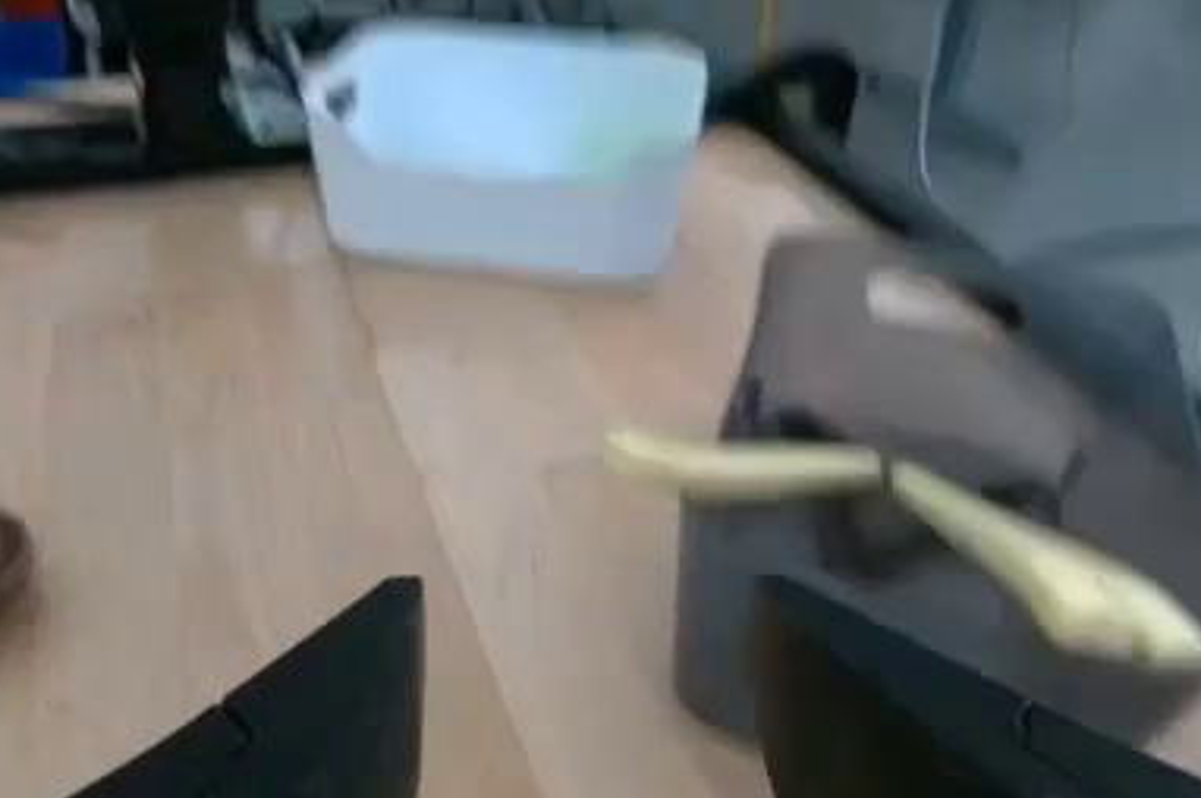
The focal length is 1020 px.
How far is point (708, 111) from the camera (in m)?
0.686
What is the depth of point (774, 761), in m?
0.097
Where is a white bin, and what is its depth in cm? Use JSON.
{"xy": [501, 136], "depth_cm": 60.3}
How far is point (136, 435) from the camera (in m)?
0.417
